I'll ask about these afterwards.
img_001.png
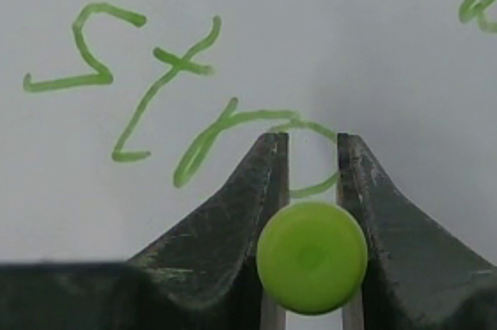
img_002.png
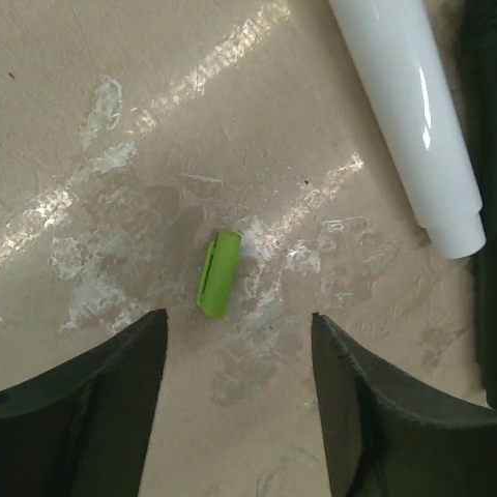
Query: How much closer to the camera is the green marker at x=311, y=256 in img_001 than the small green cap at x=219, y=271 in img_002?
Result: 108 mm
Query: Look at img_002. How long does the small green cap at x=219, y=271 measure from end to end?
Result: around 43 mm
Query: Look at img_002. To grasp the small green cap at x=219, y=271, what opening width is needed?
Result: around 15 mm
